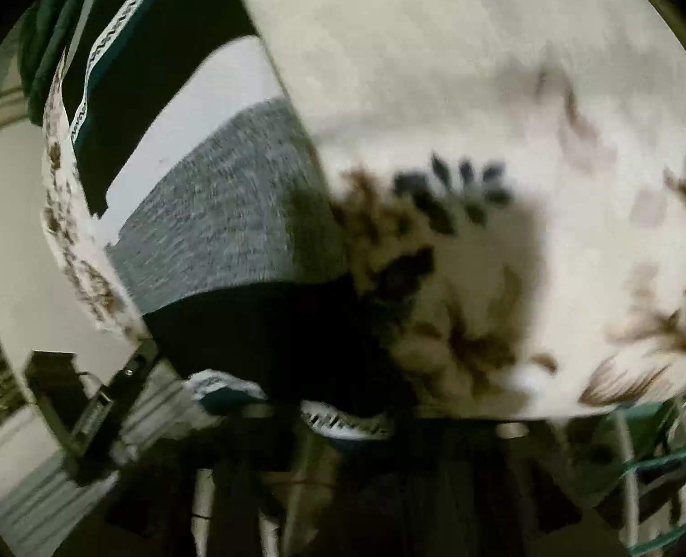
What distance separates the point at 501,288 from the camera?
10.3 cm

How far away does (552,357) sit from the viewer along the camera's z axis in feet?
0.33

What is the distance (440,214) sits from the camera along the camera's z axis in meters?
0.10

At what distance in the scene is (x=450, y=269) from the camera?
0.370 feet

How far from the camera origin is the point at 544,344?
100 mm

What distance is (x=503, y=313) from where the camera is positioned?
0.349 feet

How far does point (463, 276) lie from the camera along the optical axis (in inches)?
4.36

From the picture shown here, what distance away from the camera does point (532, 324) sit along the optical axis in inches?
3.96

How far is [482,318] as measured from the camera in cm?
11.3
